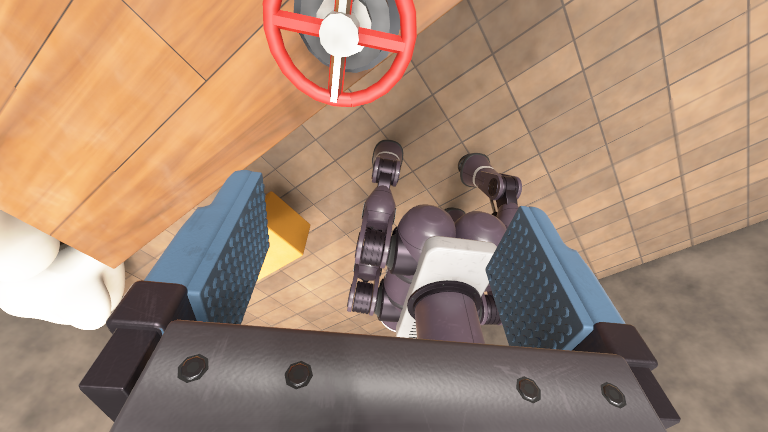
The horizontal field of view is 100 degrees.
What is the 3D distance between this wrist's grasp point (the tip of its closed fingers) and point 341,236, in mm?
1429

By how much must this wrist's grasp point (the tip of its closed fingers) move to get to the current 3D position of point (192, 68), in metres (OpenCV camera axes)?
(-0.190, -0.150, 0.190)

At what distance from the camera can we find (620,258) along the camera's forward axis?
1.649m

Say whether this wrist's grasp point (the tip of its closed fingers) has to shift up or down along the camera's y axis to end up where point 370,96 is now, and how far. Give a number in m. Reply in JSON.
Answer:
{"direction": "up", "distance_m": 0.101}

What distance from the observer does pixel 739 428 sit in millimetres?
1153

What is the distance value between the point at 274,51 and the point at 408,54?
10.0 cm

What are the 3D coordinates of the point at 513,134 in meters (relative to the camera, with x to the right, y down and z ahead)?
(0.481, -0.303, 1.211)

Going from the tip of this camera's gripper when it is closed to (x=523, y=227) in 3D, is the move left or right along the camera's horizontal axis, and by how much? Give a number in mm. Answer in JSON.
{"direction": "right", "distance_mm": 50}

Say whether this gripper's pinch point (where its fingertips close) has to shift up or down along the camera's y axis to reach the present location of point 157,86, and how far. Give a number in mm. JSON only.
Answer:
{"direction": "up", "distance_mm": 136}

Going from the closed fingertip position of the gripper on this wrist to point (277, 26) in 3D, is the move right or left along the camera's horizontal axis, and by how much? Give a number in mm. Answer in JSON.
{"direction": "left", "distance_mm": 78}

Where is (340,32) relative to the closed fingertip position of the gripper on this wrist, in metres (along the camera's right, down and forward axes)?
(-0.032, -0.132, 0.096)

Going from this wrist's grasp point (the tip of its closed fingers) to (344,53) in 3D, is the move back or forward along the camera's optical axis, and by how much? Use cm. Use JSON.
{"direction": "forward", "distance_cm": 10.5}

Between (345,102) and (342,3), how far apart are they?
0.068 meters

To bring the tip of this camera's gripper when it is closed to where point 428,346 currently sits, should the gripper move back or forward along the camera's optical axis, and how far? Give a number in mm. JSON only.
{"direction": "back", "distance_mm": 66}

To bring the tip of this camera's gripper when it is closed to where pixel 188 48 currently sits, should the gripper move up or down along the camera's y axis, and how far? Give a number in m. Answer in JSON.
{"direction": "up", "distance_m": 0.163}

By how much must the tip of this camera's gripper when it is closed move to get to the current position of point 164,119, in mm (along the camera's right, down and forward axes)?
(-241, -109, 224)

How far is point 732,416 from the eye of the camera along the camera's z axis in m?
1.179

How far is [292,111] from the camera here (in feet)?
1.148

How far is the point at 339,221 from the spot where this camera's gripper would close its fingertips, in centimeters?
136.6
